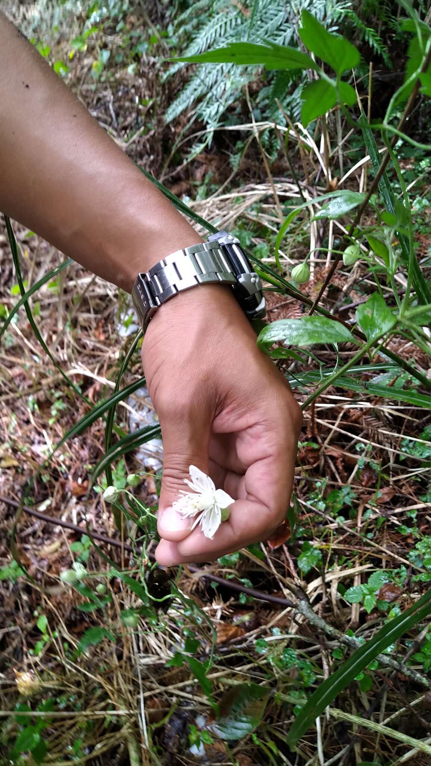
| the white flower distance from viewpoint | 25.8 centimetres |
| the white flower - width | 3.3 centimetres |
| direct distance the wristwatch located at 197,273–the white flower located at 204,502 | 11.8 centimetres |
